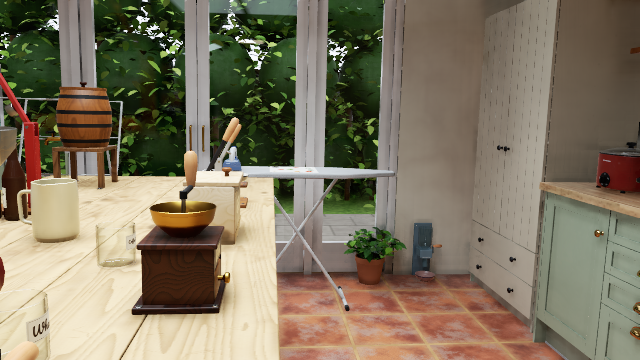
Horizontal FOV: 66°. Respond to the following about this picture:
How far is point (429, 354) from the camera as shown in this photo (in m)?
2.58

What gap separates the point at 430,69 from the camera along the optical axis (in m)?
3.65

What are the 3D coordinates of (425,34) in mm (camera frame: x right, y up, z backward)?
(779, 1074, -3608)

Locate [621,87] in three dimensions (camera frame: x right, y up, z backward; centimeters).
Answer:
(167.3, 51.3, -271.1)

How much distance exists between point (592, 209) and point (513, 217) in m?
0.80

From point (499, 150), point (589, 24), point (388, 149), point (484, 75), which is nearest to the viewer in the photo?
point (589, 24)

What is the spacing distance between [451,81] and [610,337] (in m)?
2.12

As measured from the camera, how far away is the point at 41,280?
968mm

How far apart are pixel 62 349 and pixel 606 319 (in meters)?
2.22

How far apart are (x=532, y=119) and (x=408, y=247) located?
1427 millimetres

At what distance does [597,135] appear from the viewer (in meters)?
2.74

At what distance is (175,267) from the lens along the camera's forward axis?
824 millimetres

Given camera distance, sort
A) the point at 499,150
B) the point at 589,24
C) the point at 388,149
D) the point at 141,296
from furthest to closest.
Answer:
the point at 388,149 > the point at 499,150 > the point at 589,24 > the point at 141,296

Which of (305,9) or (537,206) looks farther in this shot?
(305,9)

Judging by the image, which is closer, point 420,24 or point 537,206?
point 537,206

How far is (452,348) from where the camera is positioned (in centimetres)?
265.4

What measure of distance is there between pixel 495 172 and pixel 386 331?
1.31 metres

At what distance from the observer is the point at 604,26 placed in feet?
8.70

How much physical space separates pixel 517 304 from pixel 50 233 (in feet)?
8.73

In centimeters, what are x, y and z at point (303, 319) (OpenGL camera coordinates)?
(-10.1, -85.0, -297.7)

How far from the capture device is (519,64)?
3.00m

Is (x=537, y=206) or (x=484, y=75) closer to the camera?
(x=537, y=206)

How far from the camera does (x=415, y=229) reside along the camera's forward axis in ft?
12.43
